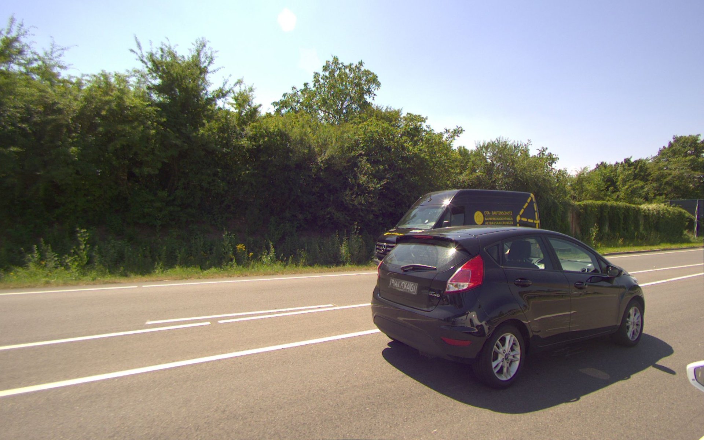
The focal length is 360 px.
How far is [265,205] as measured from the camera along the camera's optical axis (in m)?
16.0

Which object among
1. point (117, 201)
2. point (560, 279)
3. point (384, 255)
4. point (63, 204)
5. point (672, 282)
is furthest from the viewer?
point (117, 201)

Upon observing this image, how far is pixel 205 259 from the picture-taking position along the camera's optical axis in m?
11.7

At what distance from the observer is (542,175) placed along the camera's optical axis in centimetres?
2146

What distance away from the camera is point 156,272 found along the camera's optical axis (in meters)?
9.94

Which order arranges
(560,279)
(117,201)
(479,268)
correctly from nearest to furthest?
(479,268)
(560,279)
(117,201)

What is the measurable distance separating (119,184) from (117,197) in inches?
39.0

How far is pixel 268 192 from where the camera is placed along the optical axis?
51.2 ft

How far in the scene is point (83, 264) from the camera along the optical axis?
10.3 meters

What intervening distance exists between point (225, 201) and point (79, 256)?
5.29 meters

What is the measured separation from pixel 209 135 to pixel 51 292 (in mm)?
7528

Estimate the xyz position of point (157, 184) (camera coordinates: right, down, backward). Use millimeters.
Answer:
(-8003, -1463, -14624)

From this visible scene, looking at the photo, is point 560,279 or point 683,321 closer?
point 560,279

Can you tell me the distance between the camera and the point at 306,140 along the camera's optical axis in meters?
15.1

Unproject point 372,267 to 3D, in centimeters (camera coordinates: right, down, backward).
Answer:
(14, 34, -284)

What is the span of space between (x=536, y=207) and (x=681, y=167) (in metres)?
42.6

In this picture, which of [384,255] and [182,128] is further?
[182,128]

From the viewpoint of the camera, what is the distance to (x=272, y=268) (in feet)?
35.6

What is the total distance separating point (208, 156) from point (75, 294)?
29.0 ft

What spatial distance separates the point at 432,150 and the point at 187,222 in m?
11.8

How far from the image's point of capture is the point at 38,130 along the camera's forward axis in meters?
12.2

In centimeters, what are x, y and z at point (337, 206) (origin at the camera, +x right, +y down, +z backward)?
(-82, -70, -1686)
